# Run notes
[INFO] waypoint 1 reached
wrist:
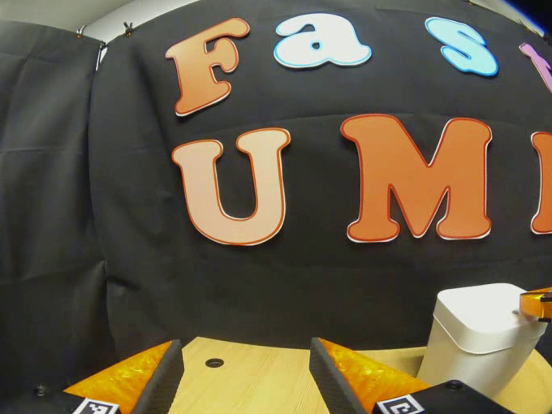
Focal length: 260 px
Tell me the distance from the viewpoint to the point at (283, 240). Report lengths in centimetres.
Around 56.3 centimetres

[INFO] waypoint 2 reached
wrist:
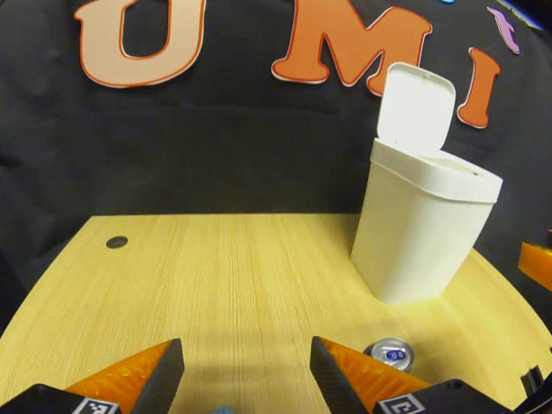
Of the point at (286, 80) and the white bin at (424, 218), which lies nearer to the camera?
The white bin at (424, 218)

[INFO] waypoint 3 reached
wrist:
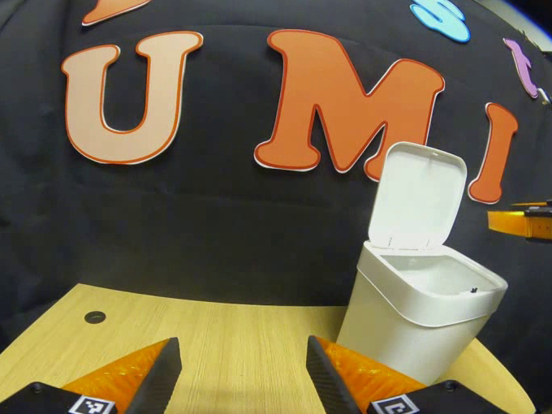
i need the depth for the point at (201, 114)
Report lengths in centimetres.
Around 39.4 centimetres

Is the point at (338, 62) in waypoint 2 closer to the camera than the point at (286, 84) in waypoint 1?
Yes

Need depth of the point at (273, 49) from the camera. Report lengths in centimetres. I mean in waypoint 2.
Around 39.9 centimetres

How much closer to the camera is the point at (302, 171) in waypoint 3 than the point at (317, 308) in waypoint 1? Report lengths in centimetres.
10.2 centimetres

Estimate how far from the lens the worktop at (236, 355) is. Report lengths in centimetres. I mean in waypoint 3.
Around 40.1 centimetres

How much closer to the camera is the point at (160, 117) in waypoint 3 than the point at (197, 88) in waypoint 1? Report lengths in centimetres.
20.2 centimetres

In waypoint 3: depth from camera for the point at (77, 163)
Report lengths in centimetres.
Around 39.5 centimetres

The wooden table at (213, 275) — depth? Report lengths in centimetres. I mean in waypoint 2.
Around 40.9 centimetres

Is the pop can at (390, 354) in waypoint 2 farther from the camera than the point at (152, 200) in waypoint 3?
No

